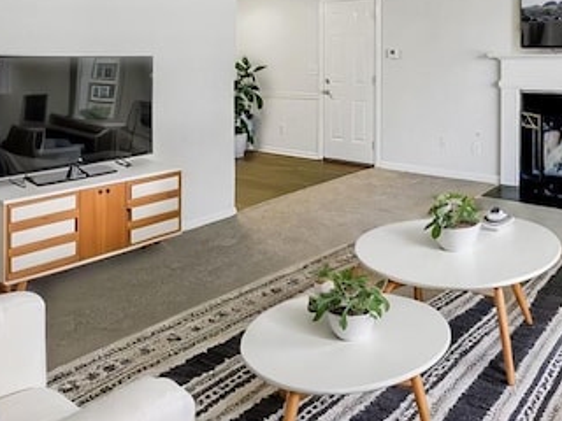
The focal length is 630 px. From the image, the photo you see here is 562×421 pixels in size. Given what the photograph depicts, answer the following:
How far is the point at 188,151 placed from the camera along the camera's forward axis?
4.68m

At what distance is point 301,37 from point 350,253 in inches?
162

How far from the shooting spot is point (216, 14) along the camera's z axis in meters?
4.65

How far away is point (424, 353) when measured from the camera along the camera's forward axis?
1.97 meters

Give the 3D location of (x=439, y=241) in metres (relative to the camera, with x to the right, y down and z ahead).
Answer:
(0.71, 0.14, 2.75)

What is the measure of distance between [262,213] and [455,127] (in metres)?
2.27

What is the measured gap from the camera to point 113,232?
3939 millimetres

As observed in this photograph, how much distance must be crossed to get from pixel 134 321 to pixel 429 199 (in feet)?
9.87

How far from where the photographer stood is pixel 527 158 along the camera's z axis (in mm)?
5508

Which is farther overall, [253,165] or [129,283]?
[253,165]

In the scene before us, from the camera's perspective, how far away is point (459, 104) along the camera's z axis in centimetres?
598

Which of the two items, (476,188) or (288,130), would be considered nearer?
(476,188)

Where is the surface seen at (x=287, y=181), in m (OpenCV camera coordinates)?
(0.08, -0.30, 6.38)

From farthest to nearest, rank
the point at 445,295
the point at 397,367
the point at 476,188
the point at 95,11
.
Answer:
the point at 476,188 → the point at 95,11 → the point at 445,295 → the point at 397,367

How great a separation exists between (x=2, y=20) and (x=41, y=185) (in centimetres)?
93

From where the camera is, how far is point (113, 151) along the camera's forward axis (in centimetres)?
408

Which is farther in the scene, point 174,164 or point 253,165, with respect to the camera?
point 253,165

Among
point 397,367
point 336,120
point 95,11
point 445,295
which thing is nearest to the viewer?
point 397,367

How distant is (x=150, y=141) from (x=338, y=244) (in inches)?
56.0

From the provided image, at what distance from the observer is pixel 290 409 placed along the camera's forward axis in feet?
6.50

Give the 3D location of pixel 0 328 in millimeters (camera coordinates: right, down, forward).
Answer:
(-751, 313, 1893)

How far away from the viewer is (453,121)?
6068 millimetres

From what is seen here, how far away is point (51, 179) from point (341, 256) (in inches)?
69.8
